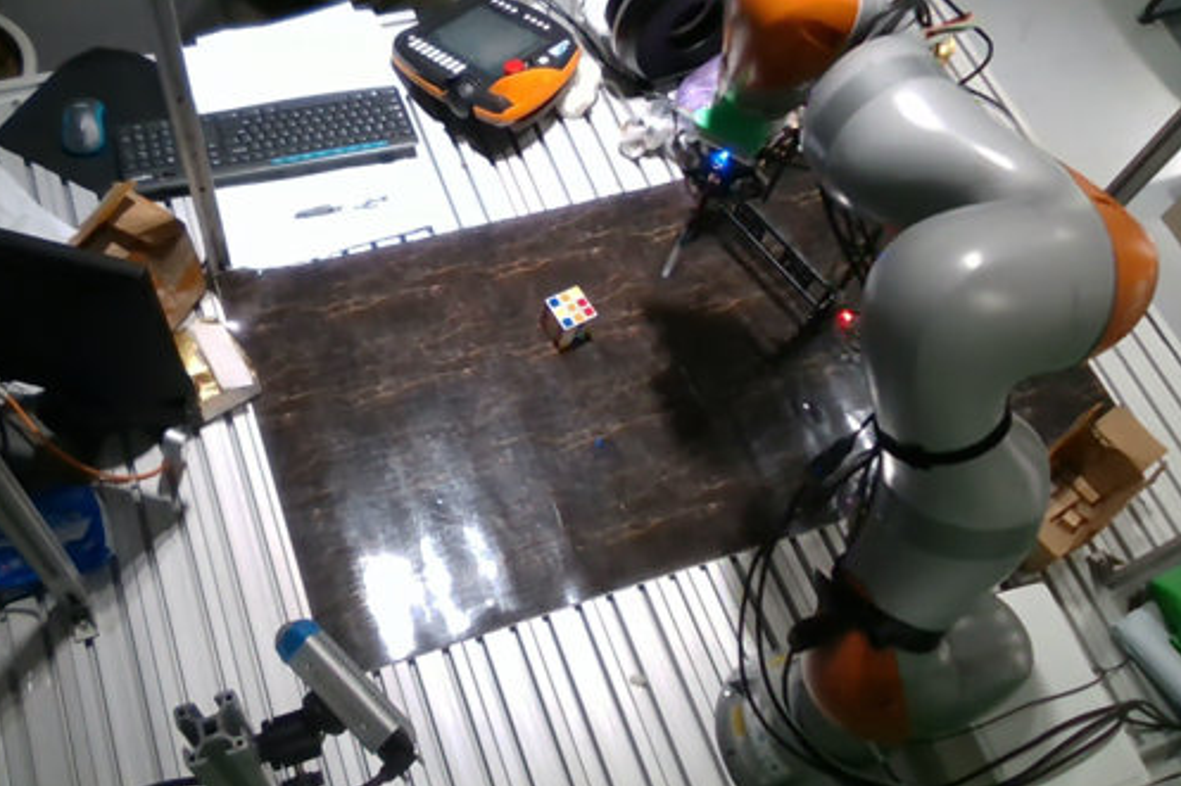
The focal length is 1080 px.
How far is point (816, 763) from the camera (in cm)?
115.0
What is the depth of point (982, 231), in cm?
77.3
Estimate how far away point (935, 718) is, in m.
0.953
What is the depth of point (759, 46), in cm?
102.2
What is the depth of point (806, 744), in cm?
114.8
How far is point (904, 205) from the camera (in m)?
0.889
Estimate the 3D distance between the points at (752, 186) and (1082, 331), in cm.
60.5
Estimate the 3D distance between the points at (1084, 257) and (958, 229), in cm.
8.6
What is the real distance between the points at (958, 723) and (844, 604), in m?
0.148
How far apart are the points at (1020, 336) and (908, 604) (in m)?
0.263
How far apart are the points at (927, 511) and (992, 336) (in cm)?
17.6
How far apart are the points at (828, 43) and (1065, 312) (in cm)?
39.1
